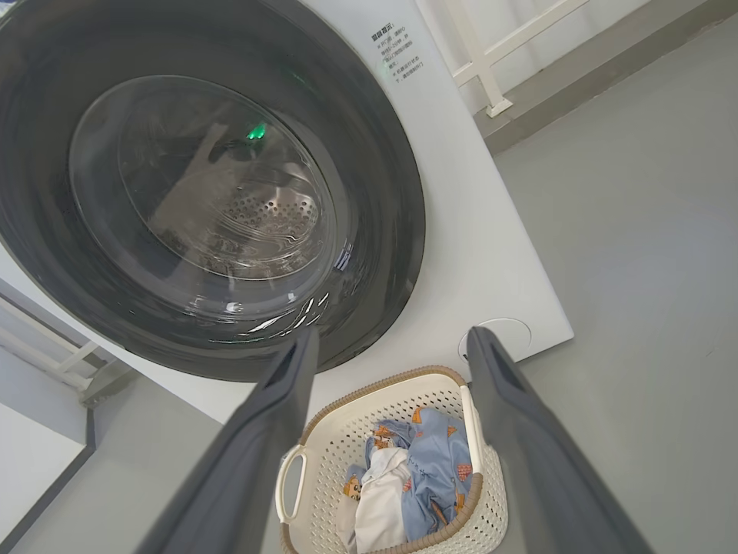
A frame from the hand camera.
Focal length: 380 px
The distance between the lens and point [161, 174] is 17 inches.
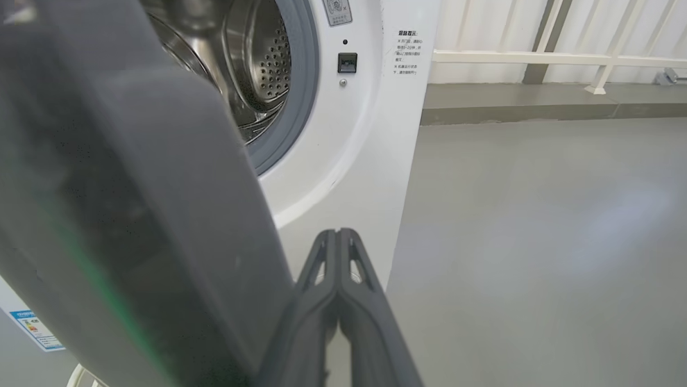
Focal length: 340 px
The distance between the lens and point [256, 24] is 24 inches.
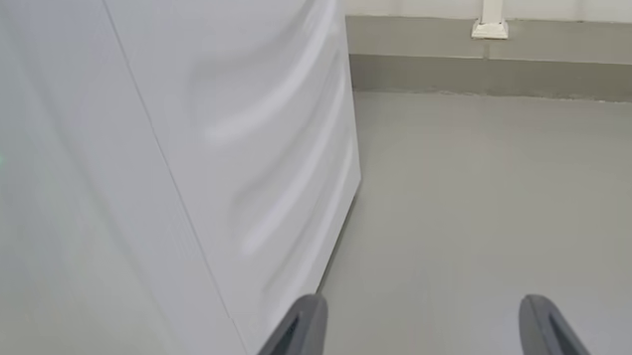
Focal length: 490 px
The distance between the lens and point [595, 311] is 19 inches.
